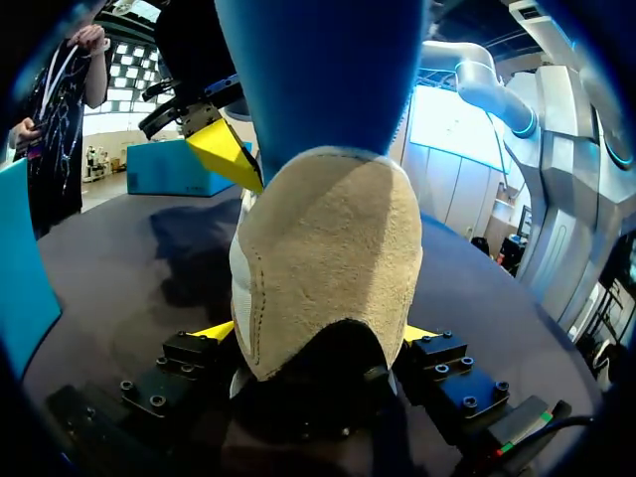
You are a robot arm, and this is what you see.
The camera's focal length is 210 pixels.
How far does the spot at pixel column 490, row 314 lie from the point of view of this shot?
Answer:
17.7 centimetres
Where along the depth axis is the spot at pixel column 244, row 125, counting from the camera?
Answer:
220.1 centimetres
Estimate, in the real 3D scene, the distance from the spot at pixel column 191, row 204 to the spot at pixel column 244, row 125.
Answer:
236.4 centimetres
How much extra depth does the spot at pixel column 430, row 306 have over the spot at pixel column 198, row 105?
Answer:
9.9 centimetres
What distance separates the spot at pixel column 490, row 314 from the spot at pixel column 452, row 131?
Answer:
199.8 centimetres
which is nearer, the spot at pixel column 494, row 231 or the spot at pixel column 191, row 204
Answer:
the spot at pixel column 191, row 204
